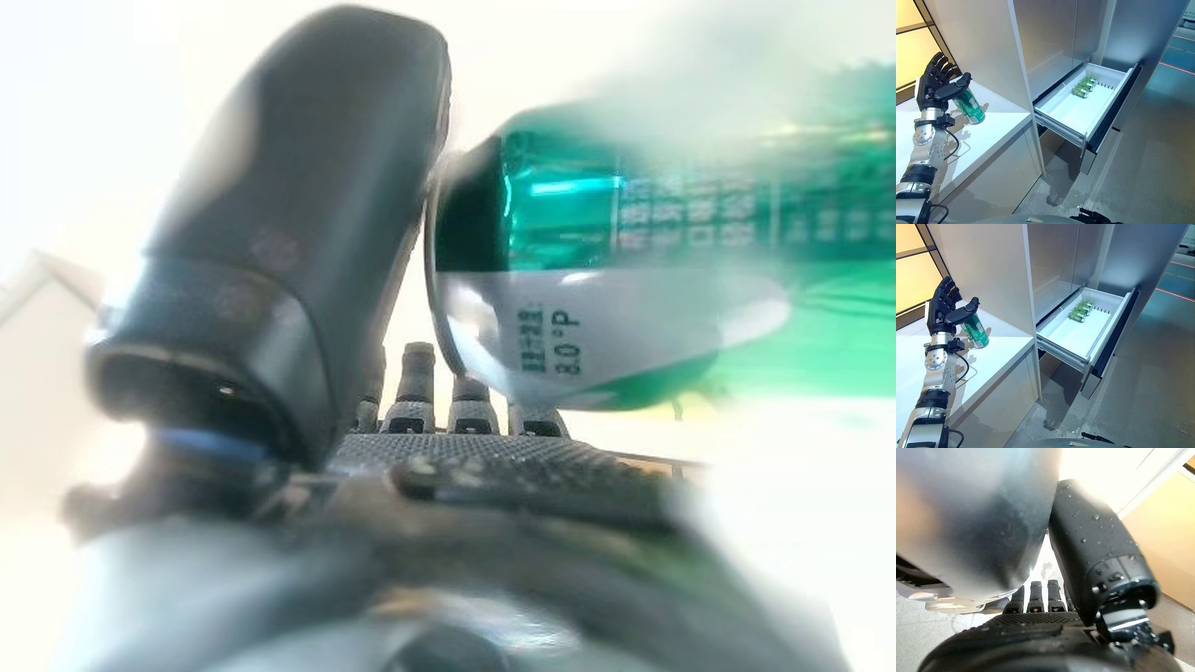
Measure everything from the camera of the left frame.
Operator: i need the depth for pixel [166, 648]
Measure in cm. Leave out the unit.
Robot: 4.6
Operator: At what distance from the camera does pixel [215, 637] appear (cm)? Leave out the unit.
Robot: 4.6
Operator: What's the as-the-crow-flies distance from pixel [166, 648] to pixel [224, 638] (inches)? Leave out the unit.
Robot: 0.3
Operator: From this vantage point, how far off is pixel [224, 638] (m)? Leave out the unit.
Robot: 0.046
